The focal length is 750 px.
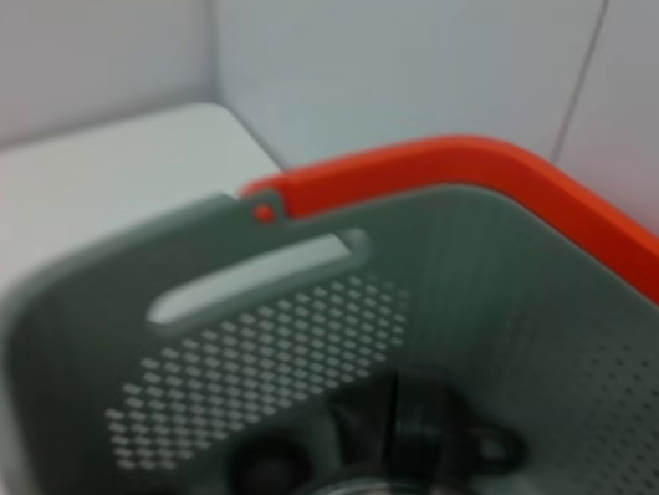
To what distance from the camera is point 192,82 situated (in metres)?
0.704

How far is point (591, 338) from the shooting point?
1.149 feet

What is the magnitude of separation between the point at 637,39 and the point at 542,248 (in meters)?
0.102

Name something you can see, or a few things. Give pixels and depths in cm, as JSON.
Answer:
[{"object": "storage bin", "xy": [274, 368], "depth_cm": 39.7}]

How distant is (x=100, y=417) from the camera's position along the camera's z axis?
0.343 m

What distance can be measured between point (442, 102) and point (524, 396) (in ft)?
0.562

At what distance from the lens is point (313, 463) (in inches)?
16.70

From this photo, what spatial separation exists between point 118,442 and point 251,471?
0.082 m

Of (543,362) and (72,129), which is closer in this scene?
(543,362)

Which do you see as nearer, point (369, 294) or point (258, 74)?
point (369, 294)

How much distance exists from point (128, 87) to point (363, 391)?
38.8 centimetres

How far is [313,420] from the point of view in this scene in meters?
0.442

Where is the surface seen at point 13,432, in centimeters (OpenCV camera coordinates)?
(-9.7, 5.7, 23.7)

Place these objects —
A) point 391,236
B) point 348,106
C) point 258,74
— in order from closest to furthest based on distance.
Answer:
point 391,236, point 348,106, point 258,74

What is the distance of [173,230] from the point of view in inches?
12.30

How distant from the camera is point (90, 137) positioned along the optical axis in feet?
2.187

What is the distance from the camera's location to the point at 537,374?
15.53 inches

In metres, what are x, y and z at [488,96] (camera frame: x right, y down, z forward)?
(0.084, -0.080, 0.395)
